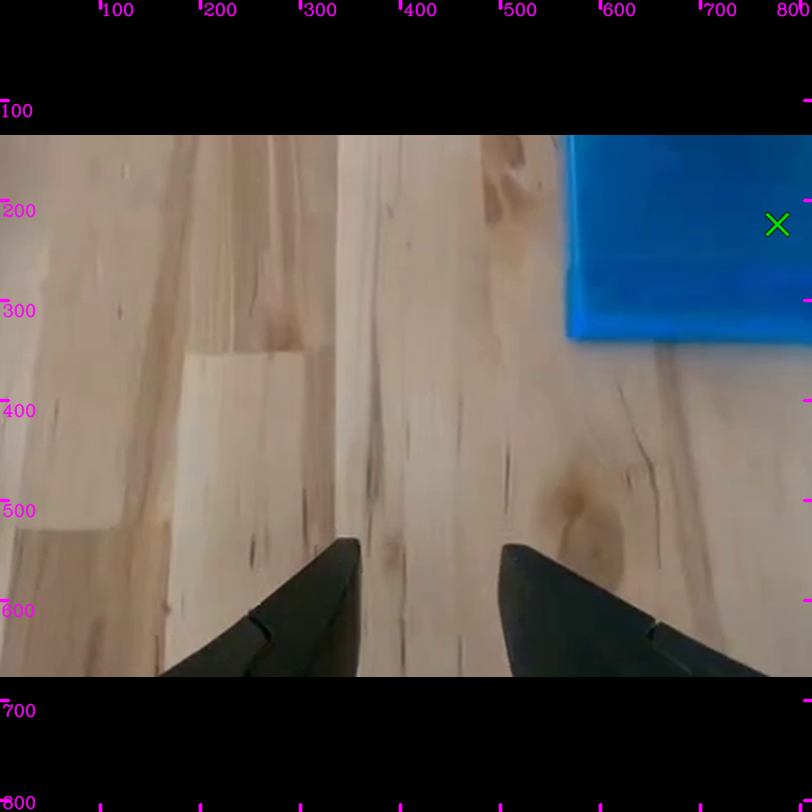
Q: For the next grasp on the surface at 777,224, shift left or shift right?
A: Right, judging by the image.
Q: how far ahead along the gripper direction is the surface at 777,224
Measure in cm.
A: Around 8.4 cm to go.
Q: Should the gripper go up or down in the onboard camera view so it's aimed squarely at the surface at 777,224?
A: Move up in the image.
